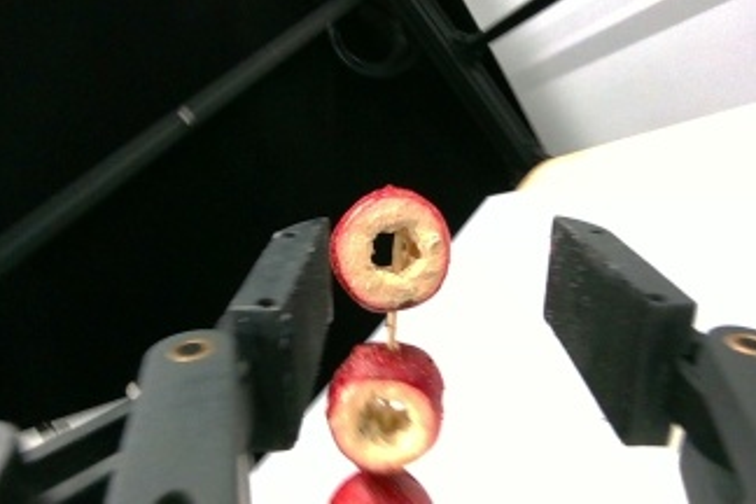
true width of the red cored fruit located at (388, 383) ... 2.9 centimeters
